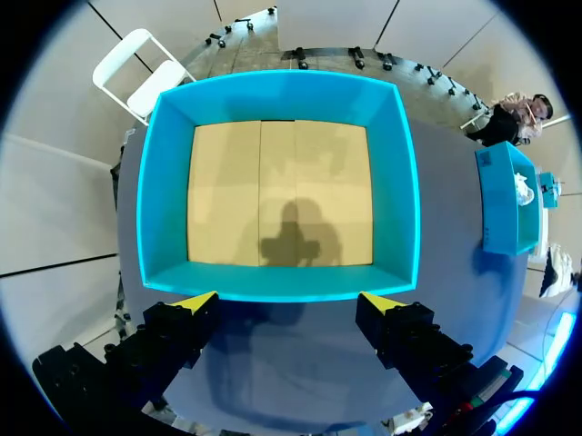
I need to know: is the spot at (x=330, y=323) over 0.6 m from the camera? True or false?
False.
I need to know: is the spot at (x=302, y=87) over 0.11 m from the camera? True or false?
True.
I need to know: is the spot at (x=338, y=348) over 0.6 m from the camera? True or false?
False.
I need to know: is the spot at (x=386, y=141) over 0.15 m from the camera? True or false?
True.
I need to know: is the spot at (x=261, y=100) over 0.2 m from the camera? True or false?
True.
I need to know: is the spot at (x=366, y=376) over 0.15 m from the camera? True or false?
True.
